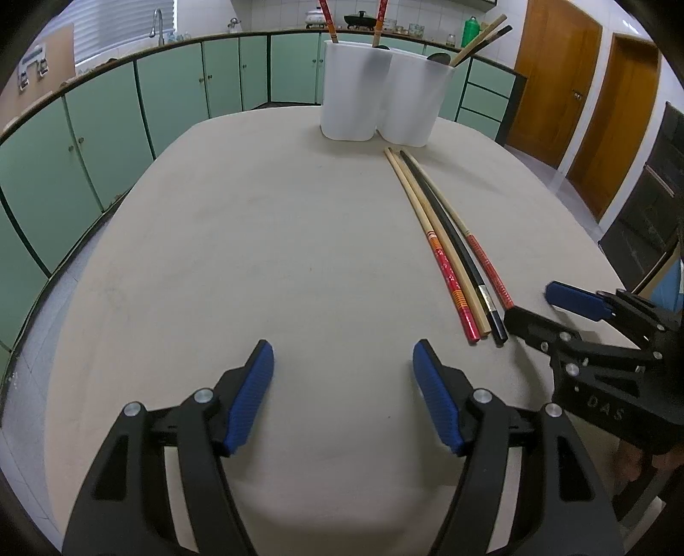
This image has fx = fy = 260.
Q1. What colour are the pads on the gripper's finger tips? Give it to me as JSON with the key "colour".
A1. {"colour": "blue"}

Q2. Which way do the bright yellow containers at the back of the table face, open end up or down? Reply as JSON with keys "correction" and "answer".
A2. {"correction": "the containers are white, not yellow", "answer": "open end up"}

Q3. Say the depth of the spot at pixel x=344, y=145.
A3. 27.4 centimeters

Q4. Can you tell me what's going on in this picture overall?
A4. A gripper is held over a pale table in a kitchen, with a few chopsticks lying together and two containers holding more sticks behind them. A second, similar gripper reaches in from the right. Cabinets and a countertop curve around the background because of the wide-angle lens.

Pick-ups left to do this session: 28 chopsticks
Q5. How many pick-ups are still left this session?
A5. 28 chopsticks

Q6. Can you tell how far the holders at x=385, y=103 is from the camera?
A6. 25.4 centimeters

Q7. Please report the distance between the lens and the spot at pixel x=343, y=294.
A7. 14.6 centimeters

